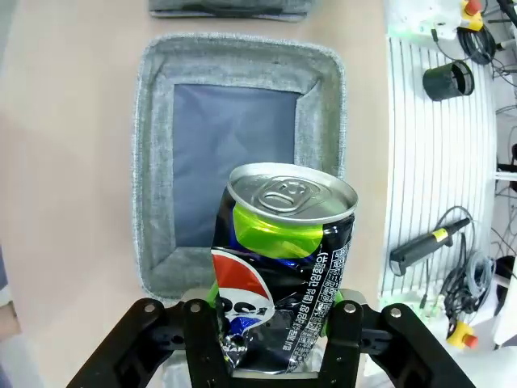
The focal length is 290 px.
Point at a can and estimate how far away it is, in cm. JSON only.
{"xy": [283, 236], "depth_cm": 9.5}
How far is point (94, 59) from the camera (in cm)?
29.7
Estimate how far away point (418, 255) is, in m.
0.421
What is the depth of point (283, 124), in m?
0.341
